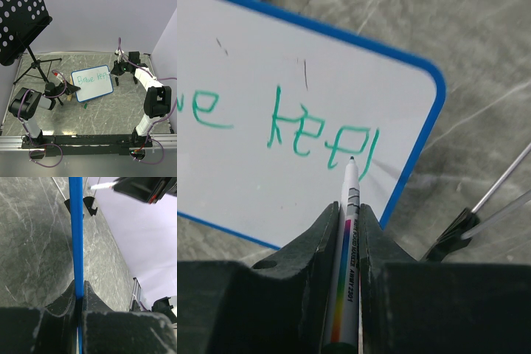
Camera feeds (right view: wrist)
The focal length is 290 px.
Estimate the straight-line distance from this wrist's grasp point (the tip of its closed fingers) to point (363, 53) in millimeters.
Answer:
94

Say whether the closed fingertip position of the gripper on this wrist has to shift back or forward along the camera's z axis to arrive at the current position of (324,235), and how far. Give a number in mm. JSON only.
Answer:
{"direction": "back", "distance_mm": 47}

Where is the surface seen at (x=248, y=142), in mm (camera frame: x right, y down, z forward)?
(-81, -26, 223)

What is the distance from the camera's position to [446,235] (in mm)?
252

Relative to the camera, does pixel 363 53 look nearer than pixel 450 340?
No

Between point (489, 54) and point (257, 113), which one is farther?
point (489, 54)

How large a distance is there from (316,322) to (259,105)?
0.167 m

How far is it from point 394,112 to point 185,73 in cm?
14.7

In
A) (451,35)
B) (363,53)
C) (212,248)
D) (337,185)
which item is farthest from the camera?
(212,248)

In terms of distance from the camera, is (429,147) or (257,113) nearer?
(257,113)

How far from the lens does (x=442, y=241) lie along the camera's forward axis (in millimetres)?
249

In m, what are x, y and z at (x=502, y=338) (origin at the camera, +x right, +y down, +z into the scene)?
(0.015, 0.017, 0.030)

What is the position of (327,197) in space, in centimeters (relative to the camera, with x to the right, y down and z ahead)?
(-2.2, 1.6, 23.7)

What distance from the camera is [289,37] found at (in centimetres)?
17.4

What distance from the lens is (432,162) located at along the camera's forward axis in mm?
278

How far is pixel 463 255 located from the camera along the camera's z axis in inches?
10.47

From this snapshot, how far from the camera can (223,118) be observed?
215 mm

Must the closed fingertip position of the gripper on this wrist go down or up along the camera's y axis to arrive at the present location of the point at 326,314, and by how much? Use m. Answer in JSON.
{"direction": "down", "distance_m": 0.023}

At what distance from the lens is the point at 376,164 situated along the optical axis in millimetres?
209

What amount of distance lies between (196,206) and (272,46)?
0.176 meters

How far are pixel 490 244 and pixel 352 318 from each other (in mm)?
220

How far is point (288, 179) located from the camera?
0.235 meters

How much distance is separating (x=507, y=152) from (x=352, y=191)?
0.603 feet

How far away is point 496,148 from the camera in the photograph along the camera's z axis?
265 mm

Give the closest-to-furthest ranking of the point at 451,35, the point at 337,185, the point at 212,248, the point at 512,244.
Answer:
1. the point at 337,185
2. the point at 512,244
3. the point at 451,35
4. the point at 212,248

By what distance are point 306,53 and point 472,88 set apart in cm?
17.2

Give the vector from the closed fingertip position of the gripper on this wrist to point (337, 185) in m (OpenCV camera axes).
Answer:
(-0.011, -0.011, 0.079)
